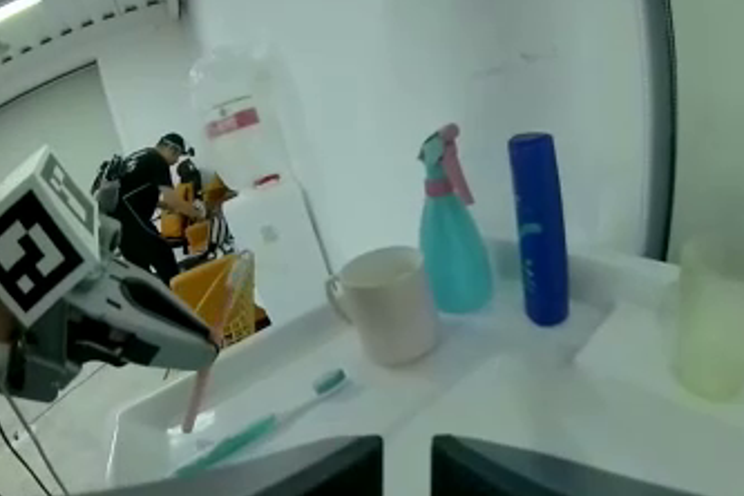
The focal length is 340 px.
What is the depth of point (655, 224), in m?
0.370
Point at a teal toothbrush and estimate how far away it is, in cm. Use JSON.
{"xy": [331, 380], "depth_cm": 30.4}
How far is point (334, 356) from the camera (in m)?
0.349
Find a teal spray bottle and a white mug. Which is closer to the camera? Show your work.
Teal spray bottle: pixel (454, 255), depth: about 35.2 cm
White mug: pixel (380, 291), depth: about 28.1 cm
Depths: 28.1 < 35.2
Closer: white mug
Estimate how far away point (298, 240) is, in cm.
120.0
